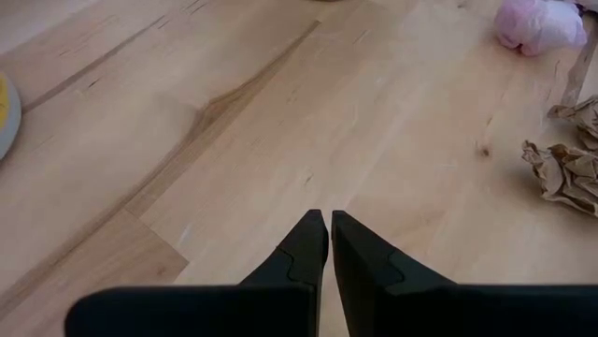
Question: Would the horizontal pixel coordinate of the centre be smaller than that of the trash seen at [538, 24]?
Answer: yes

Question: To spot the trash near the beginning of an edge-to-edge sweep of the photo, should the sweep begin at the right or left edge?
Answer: right

